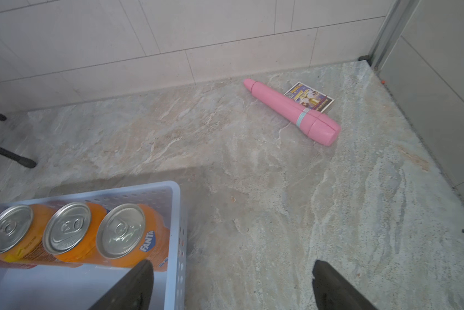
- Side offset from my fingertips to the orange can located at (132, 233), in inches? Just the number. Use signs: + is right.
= -4.3
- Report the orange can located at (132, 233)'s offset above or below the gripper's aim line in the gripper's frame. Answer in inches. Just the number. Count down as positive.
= 2.6
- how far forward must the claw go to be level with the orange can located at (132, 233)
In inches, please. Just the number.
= 3.4
